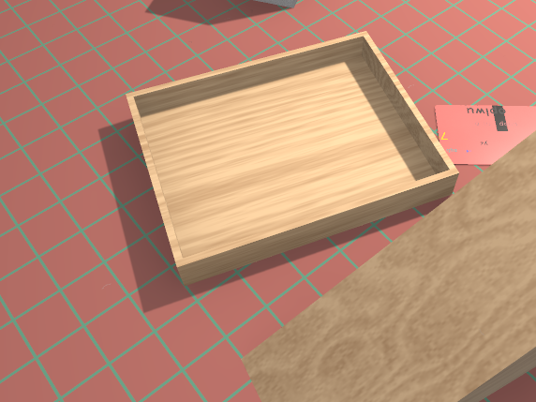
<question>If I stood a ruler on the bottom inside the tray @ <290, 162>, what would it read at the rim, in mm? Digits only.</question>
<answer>20</answer>
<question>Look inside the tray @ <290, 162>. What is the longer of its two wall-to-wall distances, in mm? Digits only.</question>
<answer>170</answer>
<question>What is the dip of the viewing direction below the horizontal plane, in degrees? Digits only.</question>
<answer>56</answer>
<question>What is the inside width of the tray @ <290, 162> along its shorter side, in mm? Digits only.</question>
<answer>132</answer>
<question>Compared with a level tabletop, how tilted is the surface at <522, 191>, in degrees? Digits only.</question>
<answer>30</answer>
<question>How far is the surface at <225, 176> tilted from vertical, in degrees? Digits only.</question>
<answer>90</answer>
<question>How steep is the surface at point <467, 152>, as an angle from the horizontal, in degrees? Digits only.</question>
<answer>0</answer>
